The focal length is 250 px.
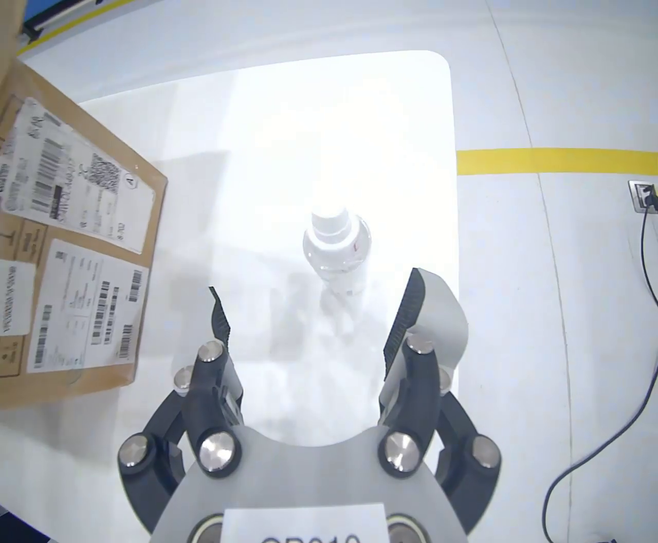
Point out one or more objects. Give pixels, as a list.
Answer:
- bottle [335, 251]

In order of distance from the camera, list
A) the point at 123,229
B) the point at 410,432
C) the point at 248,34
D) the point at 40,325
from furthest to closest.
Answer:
1. the point at 248,34
2. the point at 123,229
3. the point at 40,325
4. the point at 410,432

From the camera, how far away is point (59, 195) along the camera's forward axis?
17.5 centimetres

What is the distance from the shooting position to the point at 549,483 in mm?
597

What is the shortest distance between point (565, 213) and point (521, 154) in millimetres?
257

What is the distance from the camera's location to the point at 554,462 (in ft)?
1.98

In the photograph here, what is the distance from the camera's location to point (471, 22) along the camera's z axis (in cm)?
98.1

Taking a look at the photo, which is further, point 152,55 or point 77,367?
point 152,55

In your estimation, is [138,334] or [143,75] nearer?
[138,334]

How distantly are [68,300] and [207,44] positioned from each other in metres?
1.69

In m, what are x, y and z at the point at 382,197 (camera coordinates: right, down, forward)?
(0.064, -0.073, 0.232)

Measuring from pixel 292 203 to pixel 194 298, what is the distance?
0.449ft

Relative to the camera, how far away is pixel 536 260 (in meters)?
0.72

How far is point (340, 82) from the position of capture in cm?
26.9

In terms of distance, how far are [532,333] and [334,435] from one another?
0.78 metres

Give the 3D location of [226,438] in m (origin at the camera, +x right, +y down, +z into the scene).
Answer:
(-0.021, 0.039, 0.060)

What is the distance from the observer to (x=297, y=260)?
236 millimetres

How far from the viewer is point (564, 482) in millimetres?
588
